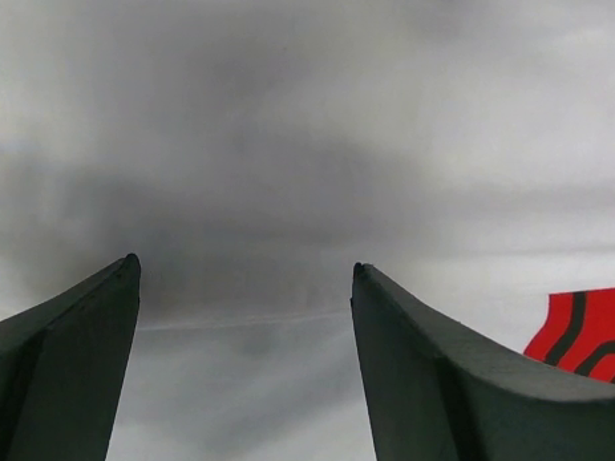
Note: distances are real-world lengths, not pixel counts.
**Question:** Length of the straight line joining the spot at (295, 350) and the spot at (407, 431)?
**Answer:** The spot at (295, 350) and the spot at (407, 431) are 85mm apart.

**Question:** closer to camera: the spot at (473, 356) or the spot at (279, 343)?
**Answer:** The nearer to the camera, of the spot at (473, 356) and the spot at (279, 343), is the spot at (473, 356).

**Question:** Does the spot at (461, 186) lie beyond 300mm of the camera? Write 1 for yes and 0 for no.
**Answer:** 0

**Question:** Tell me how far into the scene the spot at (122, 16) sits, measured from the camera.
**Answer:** The distance between the camera and the spot at (122, 16) comes out to 130mm.

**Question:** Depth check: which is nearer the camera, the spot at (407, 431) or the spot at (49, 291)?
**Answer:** Of the two, the spot at (407, 431) and the spot at (49, 291), the one nearest the camera is the spot at (407, 431).

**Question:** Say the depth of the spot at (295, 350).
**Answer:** Along the camera's viewing axis, the spot at (295, 350) is 179mm out.

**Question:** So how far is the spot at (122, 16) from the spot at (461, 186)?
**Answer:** Taking depth into account, the spot at (122, 16) and the spot at (461, 186) are 117mm apart.

